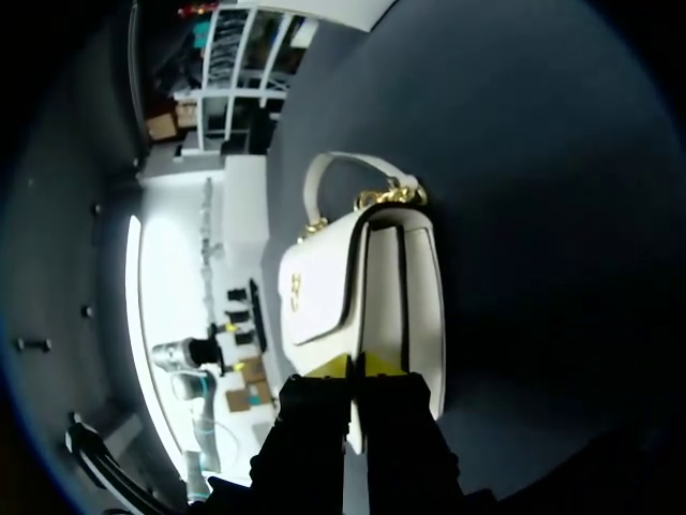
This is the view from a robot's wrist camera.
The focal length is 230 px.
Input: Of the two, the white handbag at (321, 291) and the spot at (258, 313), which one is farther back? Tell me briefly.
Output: Probably the spot at (258, 313).
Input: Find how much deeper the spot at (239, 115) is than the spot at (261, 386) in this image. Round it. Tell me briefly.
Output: Roughly 0.4 meters.
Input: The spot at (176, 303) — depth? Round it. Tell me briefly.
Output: 2.3 meters or so.
